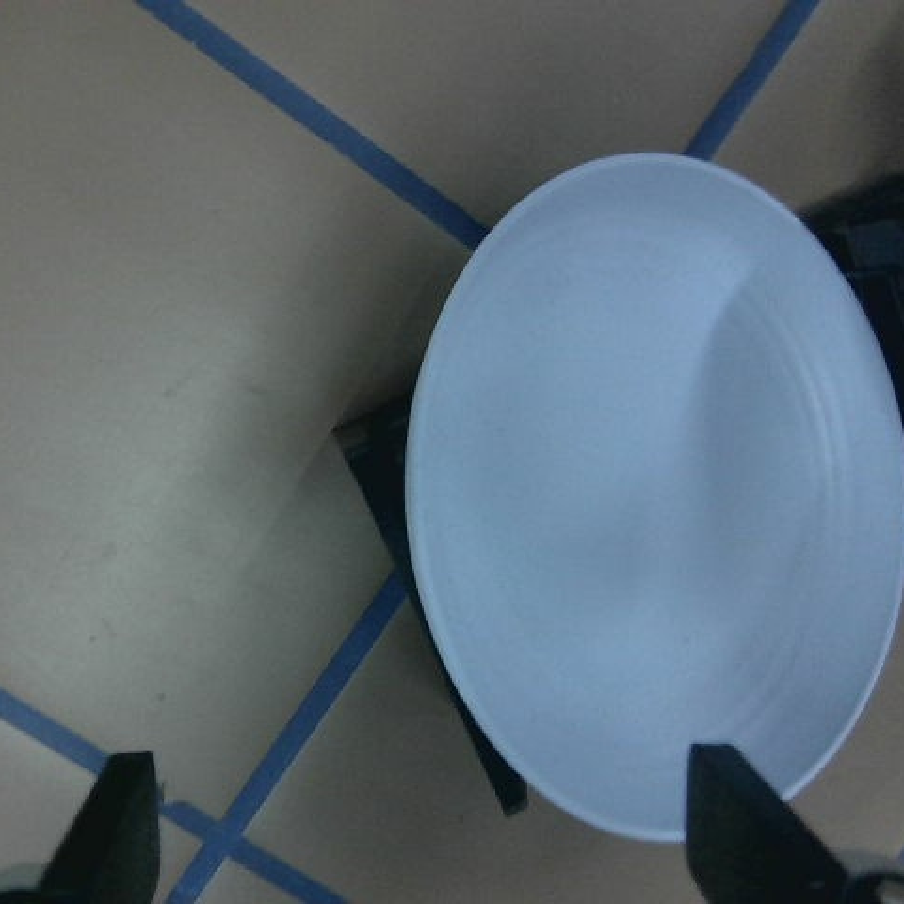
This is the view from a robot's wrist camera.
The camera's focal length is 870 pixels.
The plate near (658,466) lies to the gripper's right.
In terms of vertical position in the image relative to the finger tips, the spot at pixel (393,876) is further down.
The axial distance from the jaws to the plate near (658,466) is 0.145 m.
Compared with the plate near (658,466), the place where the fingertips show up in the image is lower.
